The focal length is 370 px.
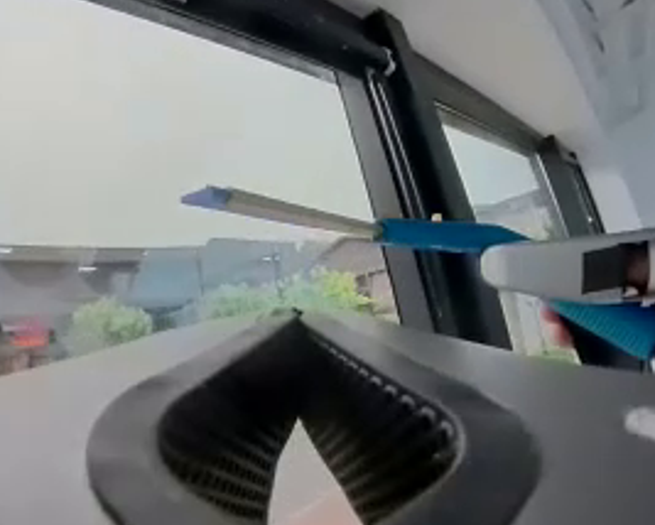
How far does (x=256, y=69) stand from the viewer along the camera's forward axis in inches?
19.41

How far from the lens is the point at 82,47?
30.9 cm

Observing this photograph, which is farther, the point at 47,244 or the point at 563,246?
the point at 47,244

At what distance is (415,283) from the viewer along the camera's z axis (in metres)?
0.567

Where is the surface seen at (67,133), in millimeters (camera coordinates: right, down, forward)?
(-262, -114, 305)

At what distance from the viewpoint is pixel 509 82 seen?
104.6 centimetres

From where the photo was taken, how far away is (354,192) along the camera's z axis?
60.2cm

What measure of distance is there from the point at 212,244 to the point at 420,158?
34.8 cm

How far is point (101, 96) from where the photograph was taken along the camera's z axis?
330 mm

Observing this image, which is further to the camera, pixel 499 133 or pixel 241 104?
pixel 499 133

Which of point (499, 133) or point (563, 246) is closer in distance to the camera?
point (563, 246)

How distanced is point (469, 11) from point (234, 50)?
1.744ft

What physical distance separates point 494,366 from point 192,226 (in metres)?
0.373

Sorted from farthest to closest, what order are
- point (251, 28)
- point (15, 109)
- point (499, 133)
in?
1. point (499, 133)
2. point (251, 28)
3. point (15, 109)

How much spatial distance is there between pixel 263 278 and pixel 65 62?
343 millimetres

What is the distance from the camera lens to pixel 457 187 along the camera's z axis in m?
0.587

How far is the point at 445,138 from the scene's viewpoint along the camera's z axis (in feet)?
1.992

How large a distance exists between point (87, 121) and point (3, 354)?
0.782 feet

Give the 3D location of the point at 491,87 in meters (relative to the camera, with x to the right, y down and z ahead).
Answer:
(0.548, -0.530, 1.061)

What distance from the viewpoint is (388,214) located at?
585 mm

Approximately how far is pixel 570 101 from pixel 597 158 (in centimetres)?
135.5

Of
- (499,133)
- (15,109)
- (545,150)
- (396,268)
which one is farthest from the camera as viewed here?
(545,150)

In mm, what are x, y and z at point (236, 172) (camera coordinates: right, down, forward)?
(-115, -110, 453)
